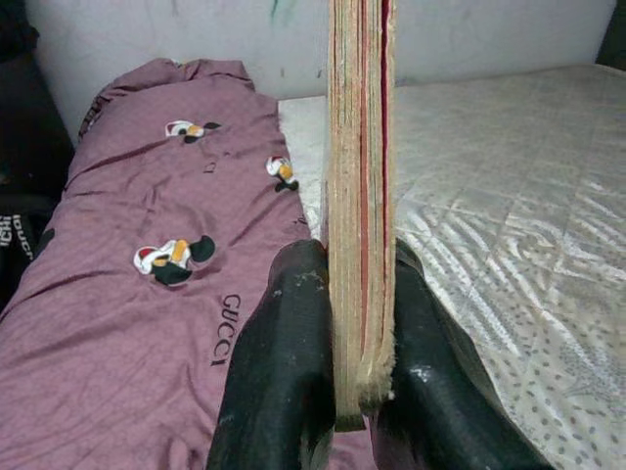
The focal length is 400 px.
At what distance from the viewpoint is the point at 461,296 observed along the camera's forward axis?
22.07 inches

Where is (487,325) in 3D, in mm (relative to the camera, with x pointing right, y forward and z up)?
(223, 518, -119)

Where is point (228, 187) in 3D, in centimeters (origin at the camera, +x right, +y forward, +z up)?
(-16.8, 76.4, 8.9)

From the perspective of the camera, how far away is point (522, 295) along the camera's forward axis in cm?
55.6

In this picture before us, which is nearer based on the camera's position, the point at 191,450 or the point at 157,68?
the point at 191,450

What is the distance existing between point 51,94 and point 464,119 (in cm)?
112.3

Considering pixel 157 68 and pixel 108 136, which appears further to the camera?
pixel 157 68

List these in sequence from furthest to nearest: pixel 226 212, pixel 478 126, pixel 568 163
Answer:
pixel 478 126
pixel 568 163
pixel 226 212

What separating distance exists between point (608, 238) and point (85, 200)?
36.52 inches

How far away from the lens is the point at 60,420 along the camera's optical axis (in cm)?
41.7

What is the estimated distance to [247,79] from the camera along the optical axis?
1138mm

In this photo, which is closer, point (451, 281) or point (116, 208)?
point (451, 281)

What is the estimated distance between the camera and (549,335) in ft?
1.643

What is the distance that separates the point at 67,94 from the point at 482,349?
121.2cm

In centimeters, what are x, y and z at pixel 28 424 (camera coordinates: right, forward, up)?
(-30.0, 41.7, -19.8)

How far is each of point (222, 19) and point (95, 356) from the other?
38.04 inches

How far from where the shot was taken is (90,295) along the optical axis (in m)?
0.564

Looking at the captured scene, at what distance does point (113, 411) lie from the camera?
0.420m

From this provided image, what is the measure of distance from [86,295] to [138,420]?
0.235 m

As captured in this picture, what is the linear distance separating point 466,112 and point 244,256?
0.809 meters

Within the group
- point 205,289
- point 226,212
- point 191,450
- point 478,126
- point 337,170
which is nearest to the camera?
point 337,170

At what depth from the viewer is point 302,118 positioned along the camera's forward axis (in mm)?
1103

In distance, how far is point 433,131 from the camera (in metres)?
1.003
